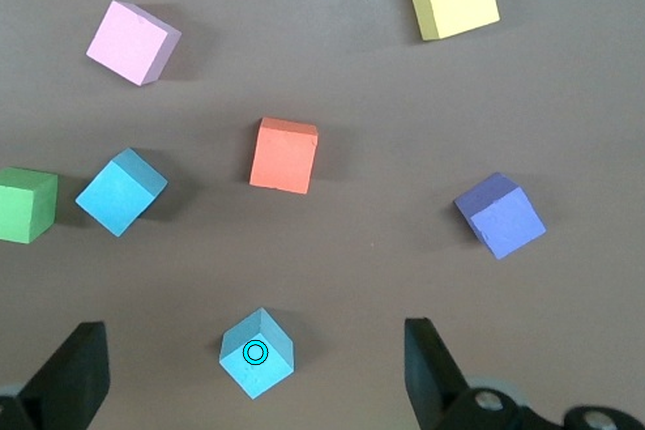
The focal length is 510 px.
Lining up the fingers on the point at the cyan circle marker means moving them 2.4 cm to the left and 21.9 cm down.
